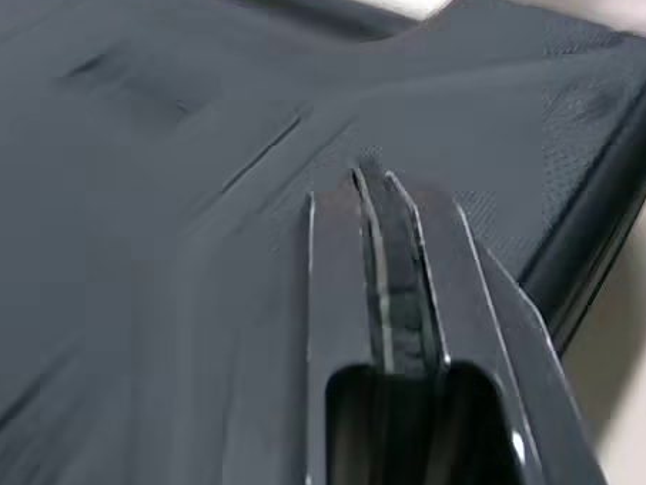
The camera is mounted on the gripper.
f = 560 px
Of the spot at column 555, row 130 and the spot at column 442, row 320, the one nearer the lens is the spot at column 442, row 320.
Of the spot at column 355, row 180 and the spot at column 20, row 454, the one nearer the lens is the spot at column 355, row 180.
Of the spot at column 501, row 231 and the spot at column 585, row 454, the one nearer the lens is the spot at column 585, row 454.
The spot at column 412, row 274 appears at a camera distance of 0.066m.
